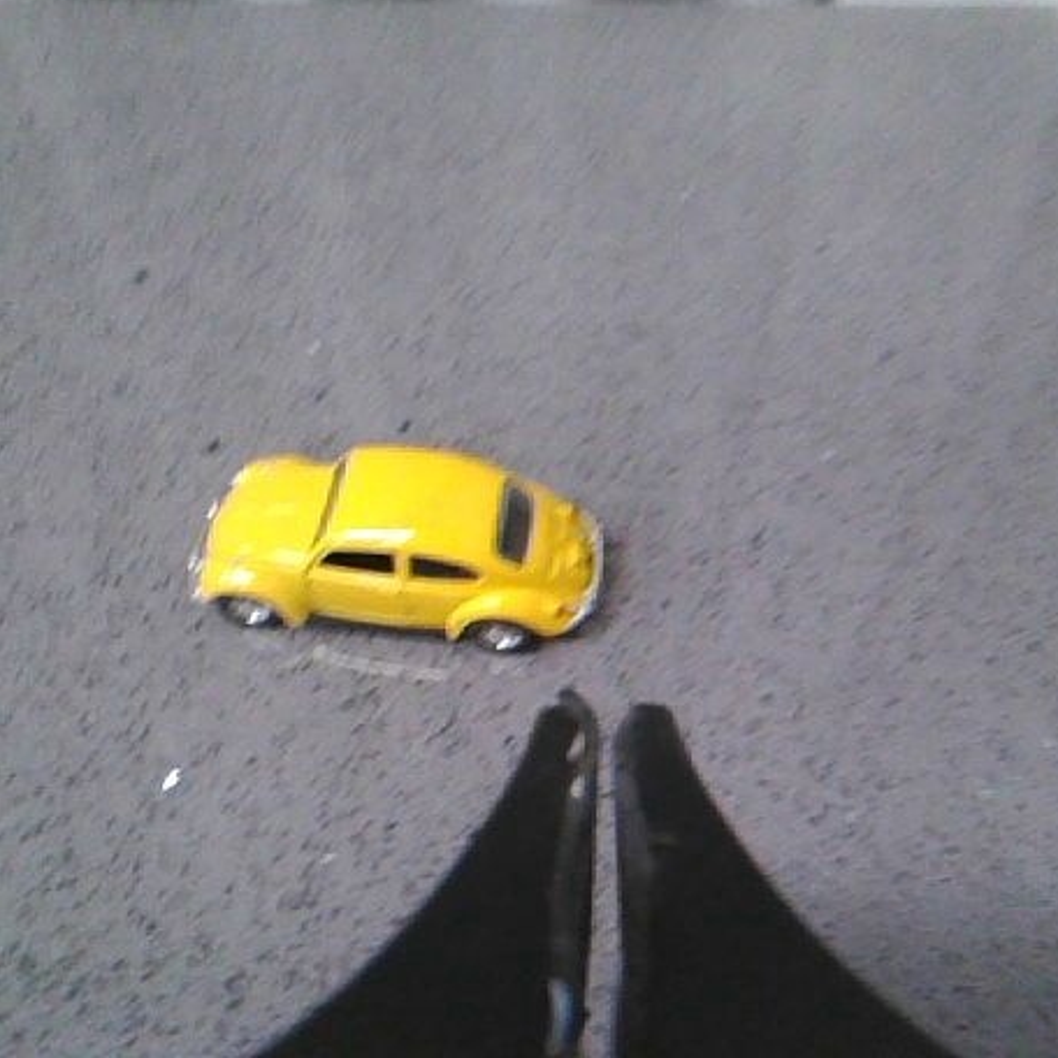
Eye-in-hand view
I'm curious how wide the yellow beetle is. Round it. about 5 centimeters
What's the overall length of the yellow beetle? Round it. about 11 centimeters
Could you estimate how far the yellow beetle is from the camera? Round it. about 29 centimeters
